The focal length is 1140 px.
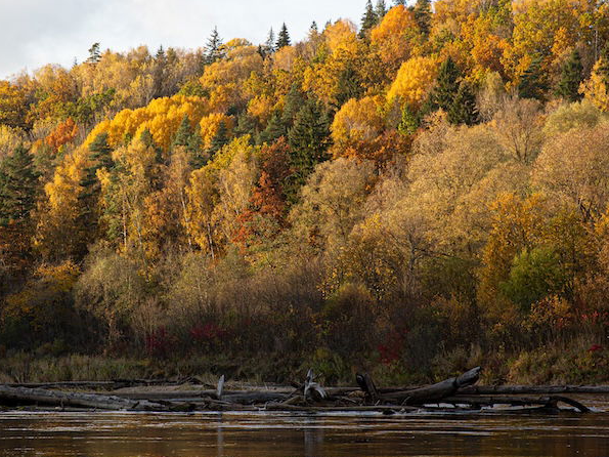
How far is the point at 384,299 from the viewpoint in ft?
235

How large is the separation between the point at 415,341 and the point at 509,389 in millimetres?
20686

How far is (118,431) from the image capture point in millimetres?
33005

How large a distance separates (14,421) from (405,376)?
1018 inches

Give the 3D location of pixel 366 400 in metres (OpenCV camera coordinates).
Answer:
(2.24, 6.18, 41.46)

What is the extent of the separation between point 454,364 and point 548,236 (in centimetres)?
1123

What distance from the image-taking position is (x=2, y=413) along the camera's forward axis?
41.3 m

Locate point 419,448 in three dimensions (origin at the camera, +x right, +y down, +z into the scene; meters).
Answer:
(2.66, 5.11, 26.83)

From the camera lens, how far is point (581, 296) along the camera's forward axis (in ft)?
206

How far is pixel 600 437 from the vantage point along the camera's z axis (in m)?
29.1

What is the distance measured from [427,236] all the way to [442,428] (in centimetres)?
4283

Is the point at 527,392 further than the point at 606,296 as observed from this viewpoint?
No

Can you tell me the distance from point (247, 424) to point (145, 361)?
41518mm

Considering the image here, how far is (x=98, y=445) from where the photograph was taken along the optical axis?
28573 millimetres

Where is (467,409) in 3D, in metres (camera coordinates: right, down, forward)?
(5.63, 6.26, 40.03)

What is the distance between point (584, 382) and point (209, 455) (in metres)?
33.9

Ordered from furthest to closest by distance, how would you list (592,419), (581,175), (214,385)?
(581,175), (214,385), (592,419)

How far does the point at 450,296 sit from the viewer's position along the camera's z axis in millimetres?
69505

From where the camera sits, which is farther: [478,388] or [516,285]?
[516,285]

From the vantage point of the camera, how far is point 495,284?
6726 cm

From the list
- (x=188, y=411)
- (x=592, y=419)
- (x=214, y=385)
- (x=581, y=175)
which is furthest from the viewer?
(x=581, y=175)

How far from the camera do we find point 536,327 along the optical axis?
205ft

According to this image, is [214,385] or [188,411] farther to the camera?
[214,385]
